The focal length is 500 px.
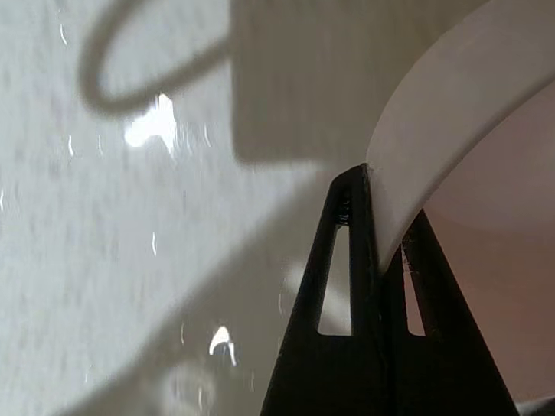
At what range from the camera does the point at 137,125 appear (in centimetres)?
16.1

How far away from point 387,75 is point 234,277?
0.301 feet

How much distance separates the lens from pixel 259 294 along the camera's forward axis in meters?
0.194

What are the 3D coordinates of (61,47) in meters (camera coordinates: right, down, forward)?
(-0.063, -0.047, 0.149)

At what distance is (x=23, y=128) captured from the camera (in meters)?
0.160

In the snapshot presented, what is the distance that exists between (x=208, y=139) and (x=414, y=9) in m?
0.077

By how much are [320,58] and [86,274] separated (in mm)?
113

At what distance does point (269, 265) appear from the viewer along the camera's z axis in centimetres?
18.7

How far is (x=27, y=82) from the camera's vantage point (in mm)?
153

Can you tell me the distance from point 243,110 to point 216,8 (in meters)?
0.031

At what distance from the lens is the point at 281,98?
15.9cm

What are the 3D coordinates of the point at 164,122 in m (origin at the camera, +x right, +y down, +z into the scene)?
(-0.035, -0.027, 0.161)

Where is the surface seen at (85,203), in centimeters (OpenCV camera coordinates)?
(-6.4, -0.2, 17.2)

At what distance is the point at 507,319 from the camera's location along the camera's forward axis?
6.21 inches

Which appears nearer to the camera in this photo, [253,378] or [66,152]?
[66,152]

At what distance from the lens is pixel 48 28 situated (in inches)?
5.78

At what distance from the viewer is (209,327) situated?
0.655 feet

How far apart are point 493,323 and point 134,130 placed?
0.432ft

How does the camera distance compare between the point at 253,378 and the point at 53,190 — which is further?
the point at 253,378

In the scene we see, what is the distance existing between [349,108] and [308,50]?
0.076 feet
